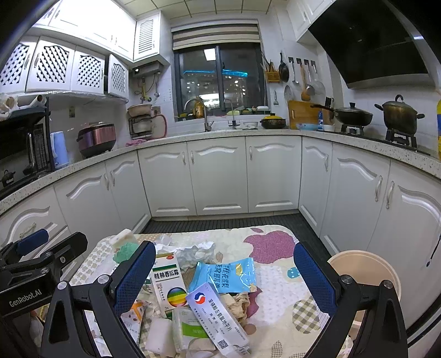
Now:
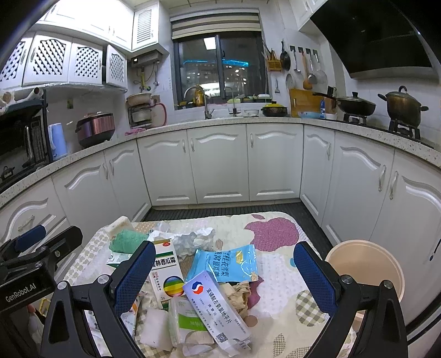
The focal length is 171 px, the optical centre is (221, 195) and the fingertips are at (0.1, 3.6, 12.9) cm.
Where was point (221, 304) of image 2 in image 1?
[222, 313]
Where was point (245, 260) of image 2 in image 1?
[244, 273]
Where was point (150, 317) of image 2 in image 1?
[154, 325]
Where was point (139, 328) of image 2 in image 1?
[143, 336]
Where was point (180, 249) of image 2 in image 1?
[182, 261]
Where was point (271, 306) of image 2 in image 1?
[268, 315]
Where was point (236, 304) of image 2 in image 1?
[236, 313]
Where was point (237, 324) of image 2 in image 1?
[237, 331]
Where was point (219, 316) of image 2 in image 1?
[220, 324]
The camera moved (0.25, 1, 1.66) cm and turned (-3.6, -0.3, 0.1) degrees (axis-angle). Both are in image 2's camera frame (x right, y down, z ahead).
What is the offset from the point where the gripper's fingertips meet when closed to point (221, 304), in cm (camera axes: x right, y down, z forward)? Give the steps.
Same point in image 1: (222, 313)
Lens distortion: too large to triangulate
Depth ≈ 18.5 cm
Right of the camera ≈ -0.1 cm
Down from the camera ≈ 13.9 cm
Offset = (right, down, depth) - fingertips = (-0.1, 13.9, 18.5) - (0.1, 3.6, 12.9) = (-0.2, 10.3, 5.6) cm
Between the fingers? no
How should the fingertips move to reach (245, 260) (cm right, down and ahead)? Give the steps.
Same point in image 1: (244, 273)
Lens distortion: small
Without the rotation = (244, 273) rotated by (3.6, 0.3, -0.1) degrees = (244, 260)
Shift in x = 244 - 245 = -1 px, too small to triangulate
Depth ≈ 27.3 cm
Right of the camera ≈ 4.1 cm
Down from the camera ≈ 11.2 cm
Offset = (right, down, depth) - fingertips = (4.1, 11.2, 27.3) - (0.1, 3.6, 12.9) = (4.0, 7.6, 14.4) cm
Between the fingers? no
